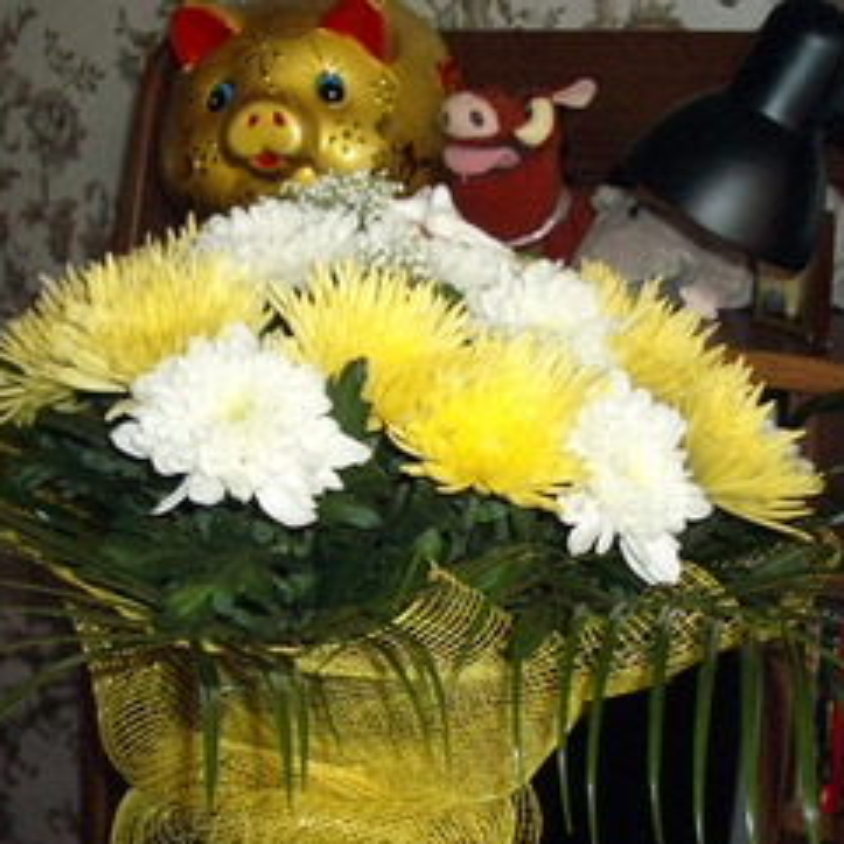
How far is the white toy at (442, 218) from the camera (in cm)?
142.0
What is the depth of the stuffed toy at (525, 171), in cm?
125.0
